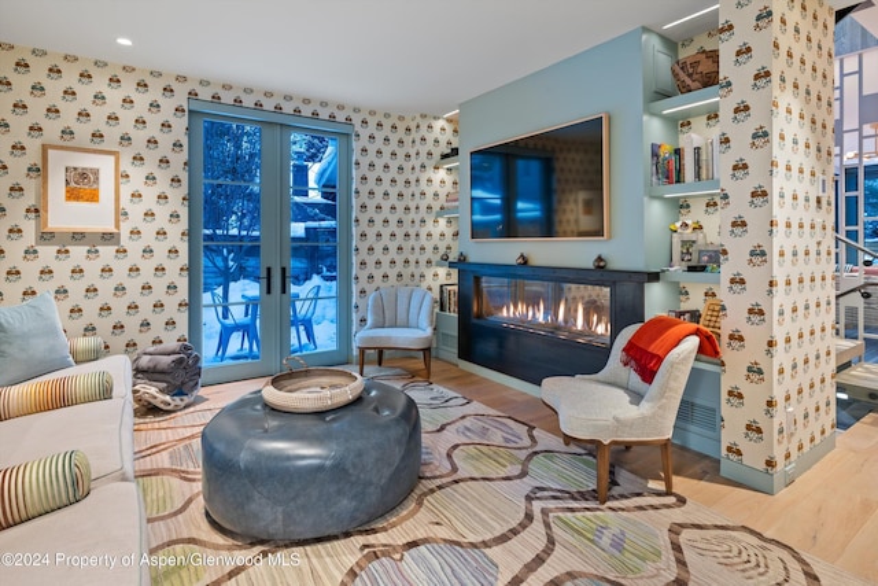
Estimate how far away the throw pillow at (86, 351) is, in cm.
326.0
